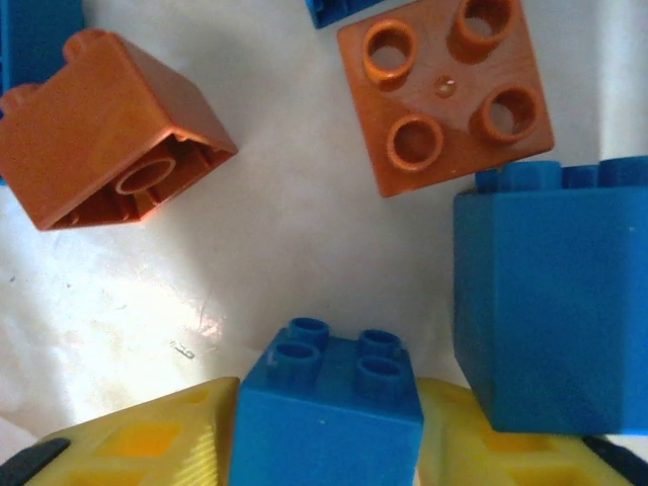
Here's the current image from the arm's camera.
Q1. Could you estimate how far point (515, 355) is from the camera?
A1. The camera is 6.2 cm from point (515, 355).

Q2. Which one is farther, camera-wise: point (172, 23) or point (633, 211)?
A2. My answer is point (172, 23).

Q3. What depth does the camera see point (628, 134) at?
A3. I'd say 8.4 cm.

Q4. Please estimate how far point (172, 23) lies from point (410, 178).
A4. approx 6.9 cm

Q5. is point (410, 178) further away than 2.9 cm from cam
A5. Yes.

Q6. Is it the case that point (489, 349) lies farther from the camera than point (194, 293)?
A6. No.

